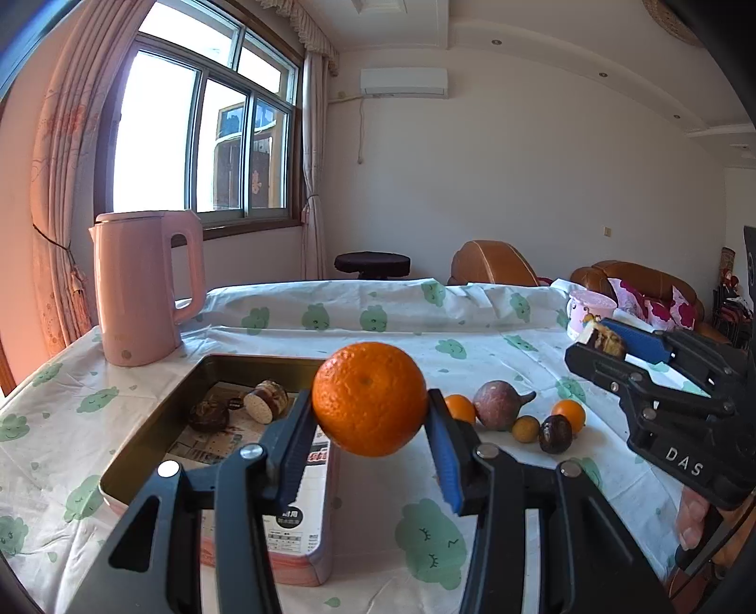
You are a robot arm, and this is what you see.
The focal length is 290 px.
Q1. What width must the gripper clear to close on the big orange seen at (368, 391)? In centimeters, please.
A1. I'd put it at 4.2 cm.

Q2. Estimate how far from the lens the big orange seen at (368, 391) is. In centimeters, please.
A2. 9.9 cm from the camera.

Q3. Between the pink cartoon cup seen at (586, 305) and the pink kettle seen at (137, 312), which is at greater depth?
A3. Looks like the pink cartoon cup.

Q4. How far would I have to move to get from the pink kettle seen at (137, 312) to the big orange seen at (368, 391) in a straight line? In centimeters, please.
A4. That's roughly 37.8 cm.

